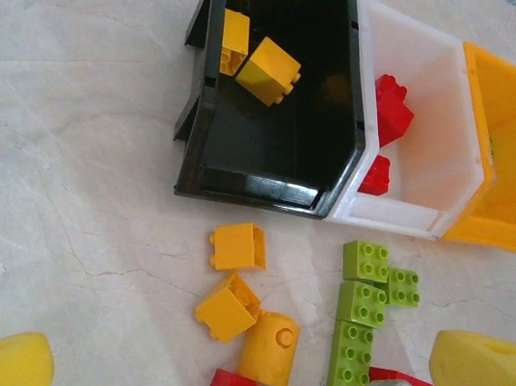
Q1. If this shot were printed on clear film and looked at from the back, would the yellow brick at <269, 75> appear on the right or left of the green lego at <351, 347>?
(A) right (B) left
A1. (A) right

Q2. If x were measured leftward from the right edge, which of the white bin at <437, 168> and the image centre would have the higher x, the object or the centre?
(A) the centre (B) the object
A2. (A) the centre

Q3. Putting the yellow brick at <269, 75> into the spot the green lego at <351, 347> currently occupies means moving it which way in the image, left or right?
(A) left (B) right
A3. (B) right

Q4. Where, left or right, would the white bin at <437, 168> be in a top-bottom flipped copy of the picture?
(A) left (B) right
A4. (B) right

